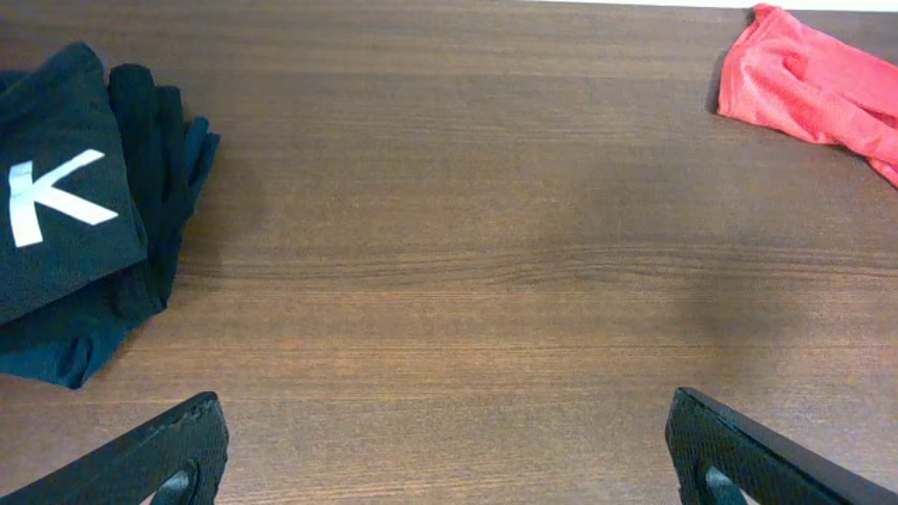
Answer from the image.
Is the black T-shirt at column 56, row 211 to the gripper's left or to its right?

left

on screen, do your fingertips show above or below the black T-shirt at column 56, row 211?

below

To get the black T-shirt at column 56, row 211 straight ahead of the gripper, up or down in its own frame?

down

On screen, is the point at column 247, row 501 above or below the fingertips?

below

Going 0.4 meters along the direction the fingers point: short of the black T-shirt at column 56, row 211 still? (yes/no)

no

